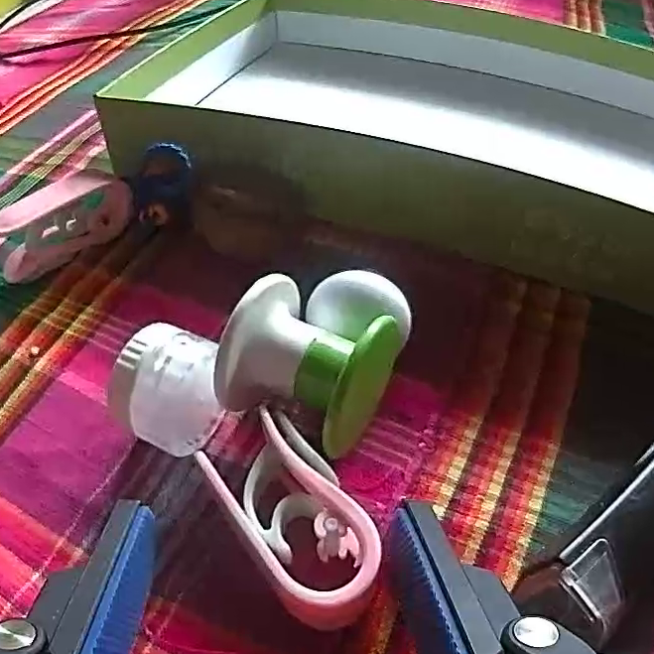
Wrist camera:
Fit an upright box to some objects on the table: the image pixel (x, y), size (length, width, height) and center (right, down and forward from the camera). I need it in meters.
1. white green plastic knob: [338, 358], [0.044, 0.032, 0.031], [0.000, 0.007, 0.140] m
2. clear plastic jar: [161, 390], [0.022, 0.021, 0.026], [-0.034, 0.017, 0.134] m

